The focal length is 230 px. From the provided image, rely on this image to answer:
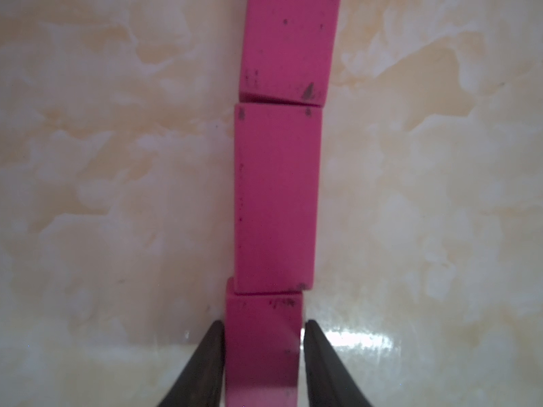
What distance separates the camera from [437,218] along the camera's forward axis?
0.100 m

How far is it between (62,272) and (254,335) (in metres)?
0.075

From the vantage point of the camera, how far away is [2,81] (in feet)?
0.238

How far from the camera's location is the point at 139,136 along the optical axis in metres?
0.080

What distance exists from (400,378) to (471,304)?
47 millimetres

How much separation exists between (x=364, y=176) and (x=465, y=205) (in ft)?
0.158

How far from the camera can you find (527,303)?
0.113 m

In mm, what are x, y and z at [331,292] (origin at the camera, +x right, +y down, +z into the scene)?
(26, 36, 99)

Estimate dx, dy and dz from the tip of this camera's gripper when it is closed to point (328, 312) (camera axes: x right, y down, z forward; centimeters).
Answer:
(2.7, -0.6, 0.5)

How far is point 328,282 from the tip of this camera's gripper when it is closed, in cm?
3.3

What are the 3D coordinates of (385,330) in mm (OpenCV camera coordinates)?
(52, 54, 105)

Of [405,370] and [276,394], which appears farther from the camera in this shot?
[405,370]

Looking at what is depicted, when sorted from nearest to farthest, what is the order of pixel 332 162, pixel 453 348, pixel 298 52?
pixel 298 52 < pixel 332 162 < pixel 453 348

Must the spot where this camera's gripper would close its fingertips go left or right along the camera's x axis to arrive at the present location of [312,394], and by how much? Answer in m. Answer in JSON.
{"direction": "right", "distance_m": 0.017}

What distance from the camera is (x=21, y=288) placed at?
0.082 m

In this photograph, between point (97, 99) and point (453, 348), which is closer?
point (97, 99)

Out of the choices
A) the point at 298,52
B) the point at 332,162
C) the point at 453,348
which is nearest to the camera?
the point at 298,52

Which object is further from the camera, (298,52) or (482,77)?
(482,77)

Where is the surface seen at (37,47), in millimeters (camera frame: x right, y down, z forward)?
(-77, -48, 72)

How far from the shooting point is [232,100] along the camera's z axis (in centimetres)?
8.3

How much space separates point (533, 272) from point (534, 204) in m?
0.031

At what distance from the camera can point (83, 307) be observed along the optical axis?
3.39 inches

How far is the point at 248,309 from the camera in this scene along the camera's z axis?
0.077m

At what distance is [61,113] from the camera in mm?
76

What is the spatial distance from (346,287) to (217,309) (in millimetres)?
55

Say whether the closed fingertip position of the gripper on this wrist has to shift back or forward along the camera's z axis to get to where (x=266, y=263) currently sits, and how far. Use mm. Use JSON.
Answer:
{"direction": "back", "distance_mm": 20}

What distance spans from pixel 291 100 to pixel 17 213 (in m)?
0.102
